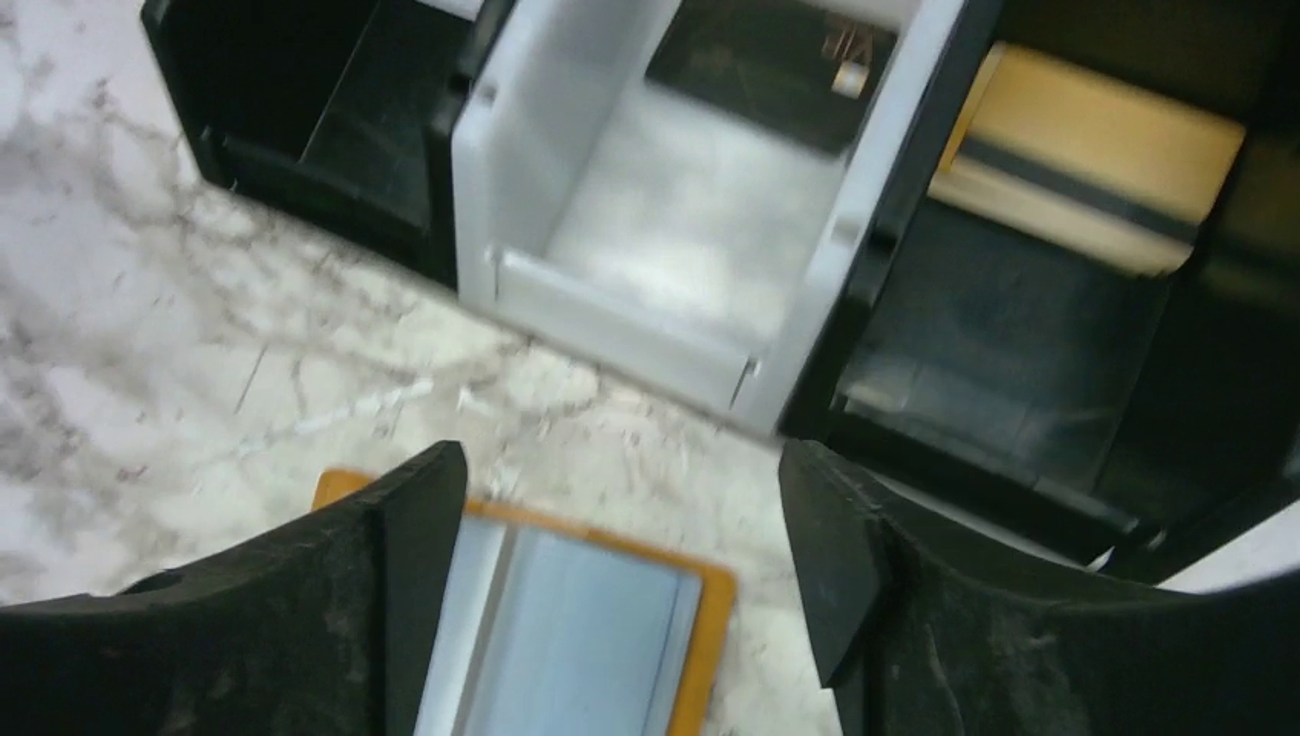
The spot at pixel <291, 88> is 2.9cm above the work surface.
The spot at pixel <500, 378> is 0.0cm above the work surface.
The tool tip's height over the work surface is 10.6cm.
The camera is 25.4cm above the work surface.
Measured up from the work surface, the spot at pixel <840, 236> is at 7.8cm.
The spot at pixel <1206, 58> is 2.4cm above the work surface.
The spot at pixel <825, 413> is 4.3cm above the work surface.
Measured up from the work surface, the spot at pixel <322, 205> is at 3.6cm.
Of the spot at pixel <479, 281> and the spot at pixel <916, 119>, the spot at pixel <916, 119> is higher.
